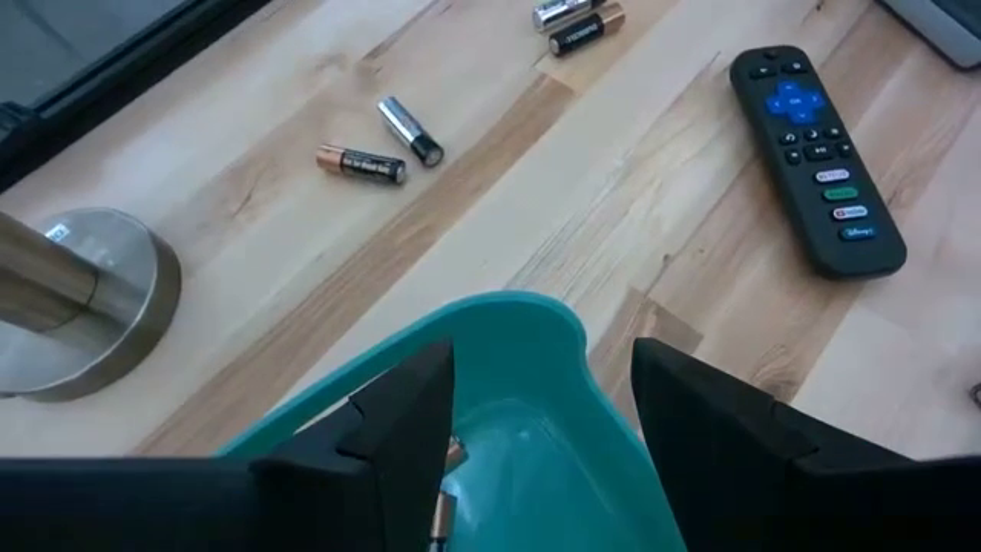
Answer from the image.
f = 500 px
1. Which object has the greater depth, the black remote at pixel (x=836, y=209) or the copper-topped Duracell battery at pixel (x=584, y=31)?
the copper-topped Duracell battery
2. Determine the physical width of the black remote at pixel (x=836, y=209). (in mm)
41 mm
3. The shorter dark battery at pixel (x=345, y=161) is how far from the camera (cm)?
27.0 cm
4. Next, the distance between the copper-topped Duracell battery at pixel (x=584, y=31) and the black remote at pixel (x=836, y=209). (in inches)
6.8 in
